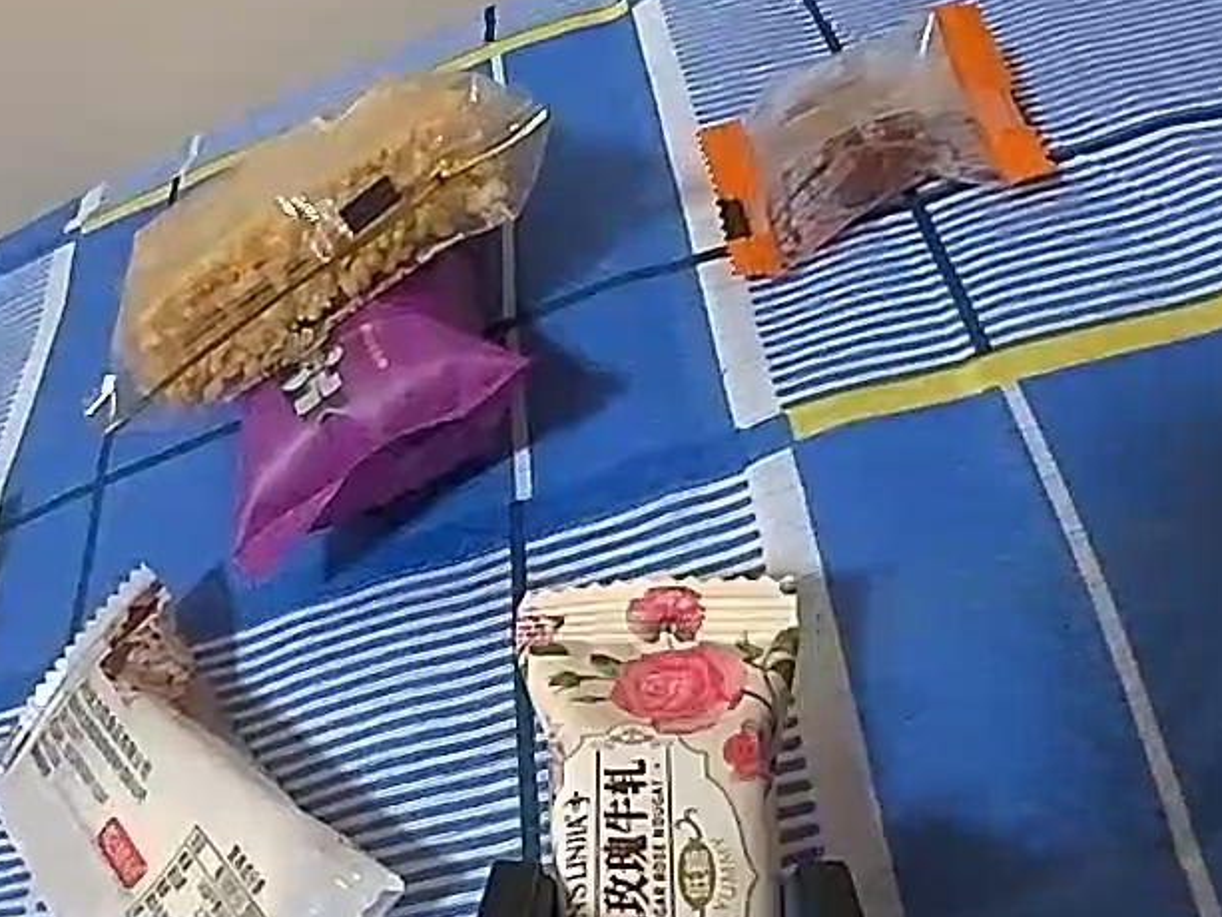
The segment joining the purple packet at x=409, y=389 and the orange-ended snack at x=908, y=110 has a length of 9.4 centimetres.
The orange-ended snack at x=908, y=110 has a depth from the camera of 19.3 centimetres.
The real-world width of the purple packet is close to 2.6 centimetres.
